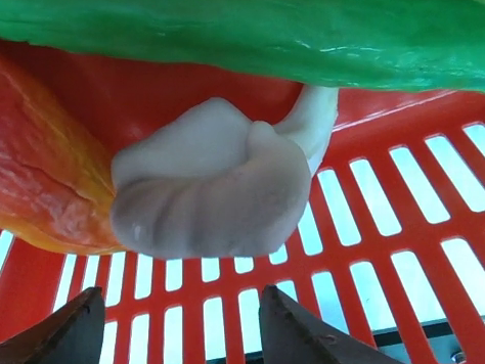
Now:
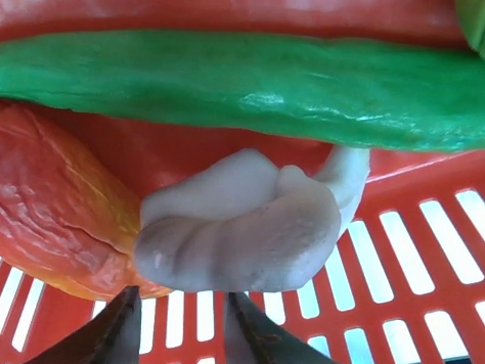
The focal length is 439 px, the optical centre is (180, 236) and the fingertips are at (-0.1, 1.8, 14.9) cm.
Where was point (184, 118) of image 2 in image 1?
[144, 51]
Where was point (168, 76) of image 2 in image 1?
[126, 3]
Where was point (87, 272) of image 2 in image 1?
[49, 218]
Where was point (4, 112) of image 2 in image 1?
out of view
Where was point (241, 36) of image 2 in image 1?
out of view
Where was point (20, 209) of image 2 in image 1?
out of view
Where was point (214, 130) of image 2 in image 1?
[176, 65]
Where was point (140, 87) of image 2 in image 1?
[97, 15]
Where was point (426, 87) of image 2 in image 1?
[390, 16]
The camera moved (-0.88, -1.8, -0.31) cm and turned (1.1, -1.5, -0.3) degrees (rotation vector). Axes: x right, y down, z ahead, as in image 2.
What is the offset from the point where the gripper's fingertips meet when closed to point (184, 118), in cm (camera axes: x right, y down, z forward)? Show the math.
In image 1: (144, 51)
Lens distortion: small
Corrected for the turn = (144, 51) rotated by (-1.1, 1.5, 0.3) degrees = (157, 61)
Disparity in y = 61 − 118 = -57 px
Pixels from centre = 61 − 236 = -175 px
Depth = (focal length × move down − pixels from centre × move ahead) / disparity = (439 × (-1.8) − (-175) × (-0.31)) / (-57) = (-790.2 − 54.25) / (-57) = -844.45 / (-57) = 14.8 cm
Right of the camera = (x − centre x) × depth / focal length = (184 − 180) × 14.8 / 439 = 0.1 cm
Down from the camera = (y − centre y) × depth / focal length = (118 − 236) × 14.8 / 439 = -4.0 cm
From the fingertips = (right, down, depth) − fingertips = (0.1, -4.0, 14.8) − (-0.1, 1.8, 14.9) = (0.2, -5.8, -0.1) cm
Is that point where the fingertips would close? no
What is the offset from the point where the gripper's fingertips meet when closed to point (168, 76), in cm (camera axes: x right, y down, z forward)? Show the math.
In image 1: (126, 3)
Lens distortion: small
Corrected for the turn = (126, 3) rotated by (-1.1, 1.5, 0.3) degrees = (139, 14)
Disparity in y = 14 − 76 = -62 px
Pixels from centre = 14 − 236 = -222 px
Depth = (focal length × move down − pixels from centre × move ahead) / disparity = (439 × (-1.8) − (-222) × (-0.31)) / (-62) = (-790.2 − 68.82) / (-62) = -859.02 / (-62) = 13.9 cm
Right of the camera = (x − centre x) × depth / focal length = (168 − 180) × 13.9 / 439 = -0.4 cm
Down from the camera = (y − centre y) × depth / focal length = (76 − 236) × 13.9 / 439 = -5.1 cm
From the fingertips = (right, down, depth) − fingertips = (-0.4, -5.1, 13.9) − (-0.1, 1.8, 14.9) = (-0.3, -6.9, -1.0) cm
Is that point where the fingertips would close? no
